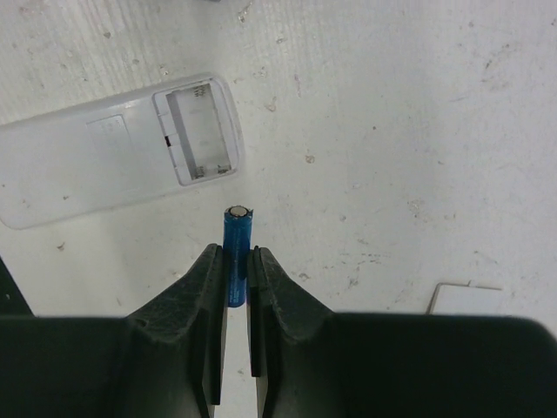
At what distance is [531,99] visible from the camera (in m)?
0.22

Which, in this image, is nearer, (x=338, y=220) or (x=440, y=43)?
(x=440, y=43)

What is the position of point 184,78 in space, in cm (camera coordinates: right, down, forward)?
(-4.8, -6.7, 19.0)

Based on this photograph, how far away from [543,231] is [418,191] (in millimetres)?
94

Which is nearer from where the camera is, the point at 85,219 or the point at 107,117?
the point at 107,117

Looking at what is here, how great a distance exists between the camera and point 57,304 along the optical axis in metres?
0.23

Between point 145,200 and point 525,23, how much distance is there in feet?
0.73

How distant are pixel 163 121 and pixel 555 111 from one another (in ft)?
0.72

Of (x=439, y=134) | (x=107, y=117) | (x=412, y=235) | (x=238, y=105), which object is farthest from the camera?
(x=412, y=235)

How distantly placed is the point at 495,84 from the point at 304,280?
0.16 m

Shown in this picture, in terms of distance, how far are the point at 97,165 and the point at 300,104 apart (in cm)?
11.0

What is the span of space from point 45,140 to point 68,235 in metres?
0.06

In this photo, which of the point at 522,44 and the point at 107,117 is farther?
the point at 522,44

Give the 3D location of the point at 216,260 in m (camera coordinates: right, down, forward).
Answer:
(-0.021, 0.017, 0.126)

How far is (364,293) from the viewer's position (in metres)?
0.26

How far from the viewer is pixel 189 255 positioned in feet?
0.75

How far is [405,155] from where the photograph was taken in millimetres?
224

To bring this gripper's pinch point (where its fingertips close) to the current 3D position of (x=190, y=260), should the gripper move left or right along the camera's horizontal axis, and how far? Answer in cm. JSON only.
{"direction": "left", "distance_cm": 3.8}

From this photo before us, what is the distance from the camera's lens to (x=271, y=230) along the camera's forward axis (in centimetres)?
23.1

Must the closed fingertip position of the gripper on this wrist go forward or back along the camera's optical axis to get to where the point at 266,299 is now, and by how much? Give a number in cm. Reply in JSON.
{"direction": "back", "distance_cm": 5.6}

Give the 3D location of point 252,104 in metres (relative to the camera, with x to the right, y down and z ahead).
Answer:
(-0.014, -0.056, 0.200)

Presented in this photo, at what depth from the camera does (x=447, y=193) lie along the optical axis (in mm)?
238

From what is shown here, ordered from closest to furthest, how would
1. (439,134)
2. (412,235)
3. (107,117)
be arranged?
(107,117)
(439,134)
(412,235)

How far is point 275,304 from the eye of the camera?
0.290ft

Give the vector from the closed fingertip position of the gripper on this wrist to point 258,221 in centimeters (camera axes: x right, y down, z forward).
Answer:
(0.4, -1.0, 7.9)

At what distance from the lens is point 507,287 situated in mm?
273

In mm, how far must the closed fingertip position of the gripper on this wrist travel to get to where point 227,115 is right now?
86
